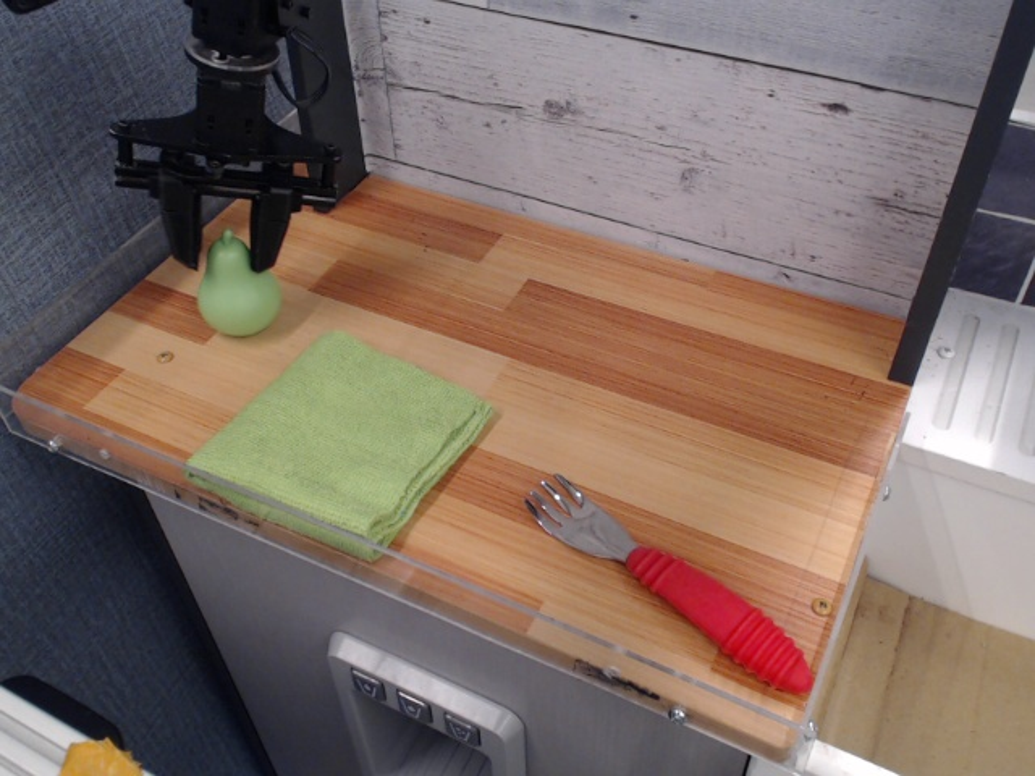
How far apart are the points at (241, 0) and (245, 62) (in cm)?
2.6
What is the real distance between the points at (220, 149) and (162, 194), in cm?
3.5
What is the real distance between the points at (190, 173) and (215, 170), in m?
0.012
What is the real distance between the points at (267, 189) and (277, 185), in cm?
0.5
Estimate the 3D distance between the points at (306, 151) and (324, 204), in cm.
2.9
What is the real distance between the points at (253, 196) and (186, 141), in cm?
4.0
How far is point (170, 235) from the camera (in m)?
0.465
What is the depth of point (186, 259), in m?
0.476
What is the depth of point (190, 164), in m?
0.463
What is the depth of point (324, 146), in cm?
46.6
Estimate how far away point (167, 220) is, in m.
0.459
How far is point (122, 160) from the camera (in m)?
0.447
